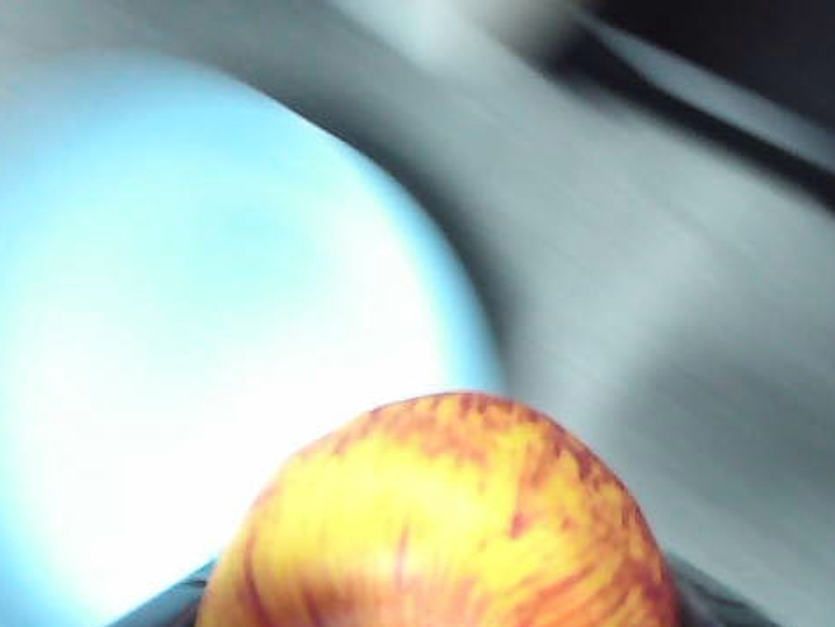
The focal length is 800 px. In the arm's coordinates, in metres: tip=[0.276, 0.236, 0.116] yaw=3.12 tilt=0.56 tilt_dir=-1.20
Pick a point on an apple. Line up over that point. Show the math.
Apple: at (439, 622)
Spot straight below the gripper: (443, 577)
Error right in the image ≈ 0.009 m
Error up in the image ≈ -0.003 m
Image right, in the arm's axes = (cos(yaw), sin(yaw)) = (cos(3.12), sin(3.12)) = (-1.000, 0.022)
Image up, in the arm's axes = (-sin(yaw), cos(yaw)) = (-0.022, -1.000)
Move = error right · image right + error up · image up = 0.009 · (-1.000, 0.022) + (-0.003) · (-0.022, -1.000) = (-0.009, 0.003) m
New position = tip + move = (0.276, 0.236) + (-0.009, 0.003) = (0.267, 0.239) m
Distance to move = √((-0.009)² + 0.003²) = 0.009 m
Lined up already (within 0.02 m)? 0.009 < 0.02, so yes
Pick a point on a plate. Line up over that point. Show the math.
Plate: at (165, 337)
Spot straight below the gripper: (443, 577)
Error right in the image ≈ -0.119 m
Error up in the image ≈ 0.070 m
Image right, in the arm's axes = (cos(yaw), sin(yaw)) = (cos(3.12), sin(3.12)) = (-1.000, 0.022)
Image up, in the arm's axes = (-sin(yaw), cos(yaw)) = (-0.022, -1.000)
Move = error right · image right + error up · image up = -0.119 · (-1.000, 0.022) + 0.070 · (-0.022, -1.000) = (0.117, -0.073) m
New position = tip + move = (0.276, 0.236) + (0.117, -0.073) = (0.393, 0.163) m
Distance to move = √(0.117² + (-0.073)²) = 0.138 m
Lined up already (within 0.02 m)? 0.138 ≥ 0.02, so no
